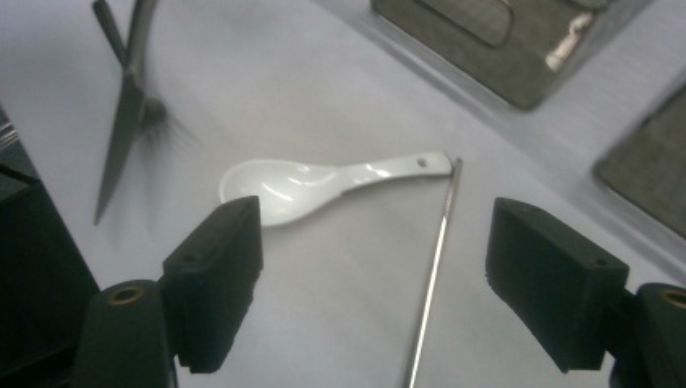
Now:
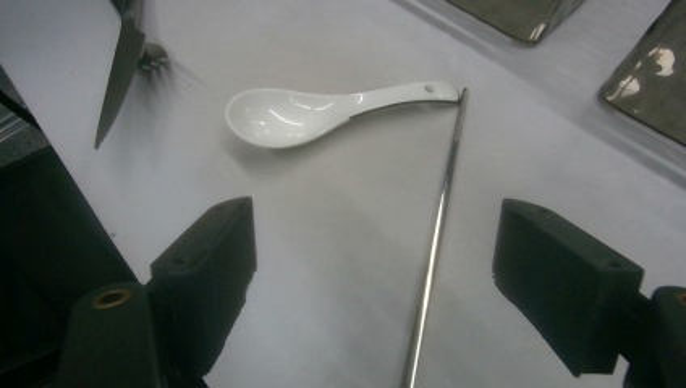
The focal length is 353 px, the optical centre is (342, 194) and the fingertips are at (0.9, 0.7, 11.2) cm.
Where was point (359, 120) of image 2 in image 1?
[351, 196]
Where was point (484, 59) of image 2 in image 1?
[480, 124]
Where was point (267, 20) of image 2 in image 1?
[266, 75]
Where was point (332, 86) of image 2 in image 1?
[326, 156]
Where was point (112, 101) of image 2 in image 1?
[111, 174]
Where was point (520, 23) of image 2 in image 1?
[516, 87]
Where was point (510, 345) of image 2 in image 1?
out of view
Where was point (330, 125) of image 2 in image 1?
[321, 201]
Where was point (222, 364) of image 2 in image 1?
out of view
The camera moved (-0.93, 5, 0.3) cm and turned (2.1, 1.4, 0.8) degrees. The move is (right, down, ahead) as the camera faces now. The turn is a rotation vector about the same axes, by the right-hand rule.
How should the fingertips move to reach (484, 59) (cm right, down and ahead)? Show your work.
Match in image 1: (480, 124)
Lens distortion: small
Corrected for the turn = (480, 124) rotated by (-2.1, -1.4, -0.8) degrees = (468, 136)
Disparity in y = 136 - 59 = 77 px
Pixels from centre = 136 - 194 = -58 px
Depth = (focal length * move down - pixels from centre * move ahead) / disparity = (353 * 5 - (-58) * 0.3) / 77 = (1765 - (-17.4)) / 77 = 1782.4 / 77 = 23.1 cm
Right of the camera = (x - centre x) * depth / focal length = (484 - 342) * 23.1 / 353 = 9.3 cm
Down from the camera = (y - centre y) * depth / focal length = (59 - 194) * 23.1 / 353 = -8.8 cm
Offset = (right, down, depth) - fingertips = (9.3, -8.8, 23.1) - (0.9, 0.7, 11.2) = (8.4, -9.5, 11.9) cm
Would the fingertips close on that exact spot? no
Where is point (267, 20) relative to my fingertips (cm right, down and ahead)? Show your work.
Match in image 1: (266, 75)
Lens distortion: small
Corrected for the turn = (266, 75) rotated by (-2.1, -1.4, -0.8) degrees = (256, 90)
Disparity in y = 90 - 20 = 70 px
Pixels from centre = 90 - 194 = -104 px
Depth = (focal length * move down - pixels from centre * move ahead) / disparity = (353 * 5 - (-104) * 0.3) / 70 = (1765 - (-31.2)) / 70 = 1796.2 / 70 = 25.7 cm
Right of the camera = (x - centre x) * depth / focal length = (267 - 342) * 25.7 / 353 = -5.5 cm
Down from the camera = (y - centre y) * depth / focal length = (20 - 194) * 25.7 / 353 = -12.7 cm
Offset = (right, down, depth) - fingertips = (-5.5, -12.7, 25.7) - (0.9, 0.7, 11.2) = (-6.4, -13.4, 14.5) cm
Would the fingertips close on that exact spot? no
